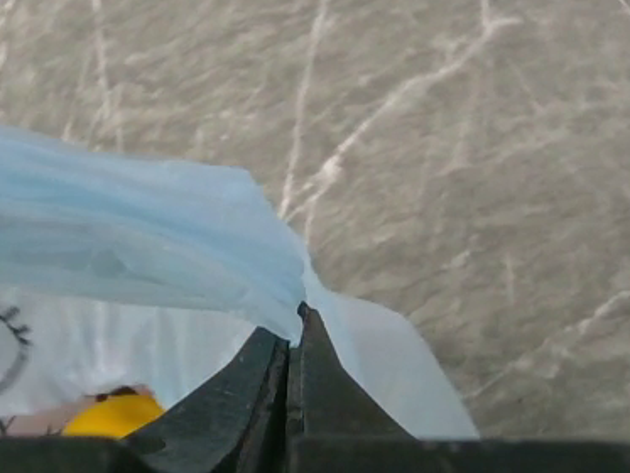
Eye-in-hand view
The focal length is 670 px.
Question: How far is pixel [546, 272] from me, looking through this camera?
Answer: 34.8 centimetres.

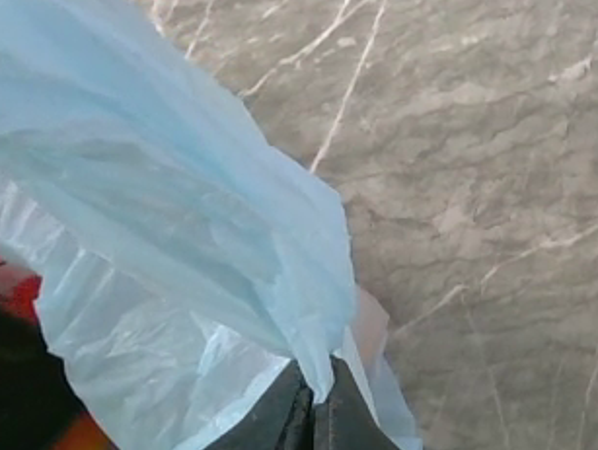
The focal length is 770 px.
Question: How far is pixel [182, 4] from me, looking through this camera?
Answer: 41.4 centimetres.

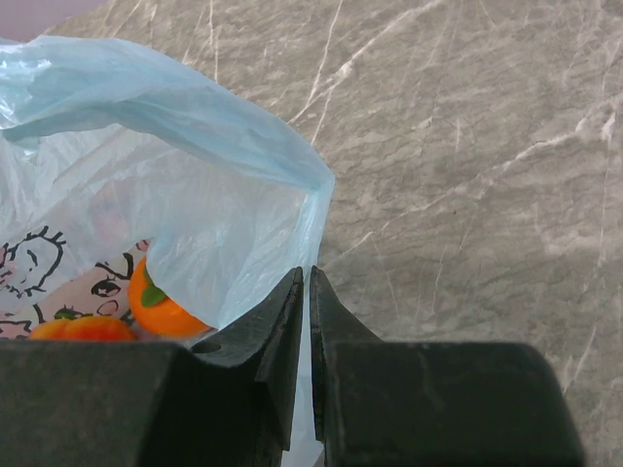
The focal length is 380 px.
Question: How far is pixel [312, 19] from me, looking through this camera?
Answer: 40.0 centimetres.

